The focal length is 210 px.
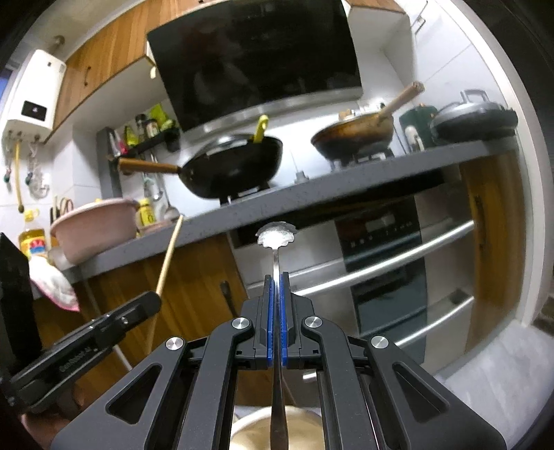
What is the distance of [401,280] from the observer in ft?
1.32

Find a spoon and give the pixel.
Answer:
(276,237)

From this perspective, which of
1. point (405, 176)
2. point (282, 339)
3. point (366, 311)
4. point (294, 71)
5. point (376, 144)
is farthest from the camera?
point (294, 71)

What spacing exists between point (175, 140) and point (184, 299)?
2.721 feet

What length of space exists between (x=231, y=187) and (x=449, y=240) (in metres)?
0.59

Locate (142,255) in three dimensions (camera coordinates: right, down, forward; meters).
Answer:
(-0.280, 0.057, 0.376)

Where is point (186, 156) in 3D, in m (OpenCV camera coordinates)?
(-0.452, -0.357, 0.942)

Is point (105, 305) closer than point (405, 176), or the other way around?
point (405, 176)

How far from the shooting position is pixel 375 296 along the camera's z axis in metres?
0.41

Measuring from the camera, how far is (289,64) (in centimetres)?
74.3

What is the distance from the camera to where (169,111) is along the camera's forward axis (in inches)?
33.93

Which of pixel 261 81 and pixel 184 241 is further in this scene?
pixel 261 81

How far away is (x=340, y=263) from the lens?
401mm

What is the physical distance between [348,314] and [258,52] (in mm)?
1012

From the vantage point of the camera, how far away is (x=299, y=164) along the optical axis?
0.95 m

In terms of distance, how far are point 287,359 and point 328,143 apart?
26.96 inches

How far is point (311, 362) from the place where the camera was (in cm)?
6.7

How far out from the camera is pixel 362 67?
34.63 inches
